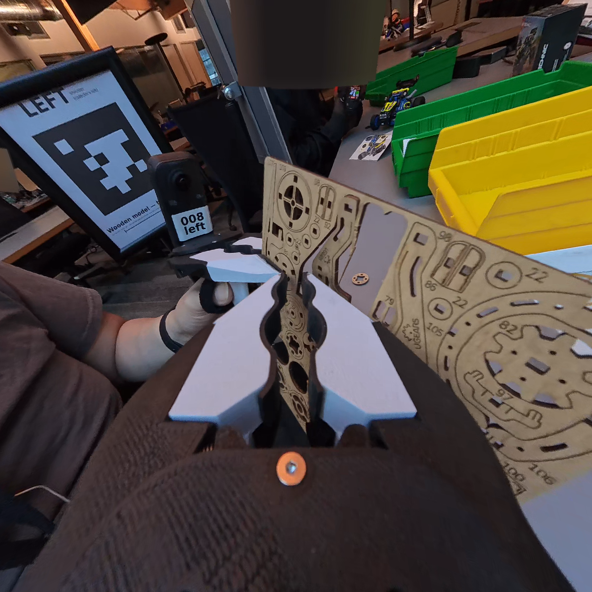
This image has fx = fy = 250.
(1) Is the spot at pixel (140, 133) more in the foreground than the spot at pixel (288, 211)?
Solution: no
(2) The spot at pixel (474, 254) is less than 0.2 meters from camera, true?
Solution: yes
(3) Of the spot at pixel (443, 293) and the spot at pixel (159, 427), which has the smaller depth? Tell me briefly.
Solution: Looks like the spot at pixel (159, 427).
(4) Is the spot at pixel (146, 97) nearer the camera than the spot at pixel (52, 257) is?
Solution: no
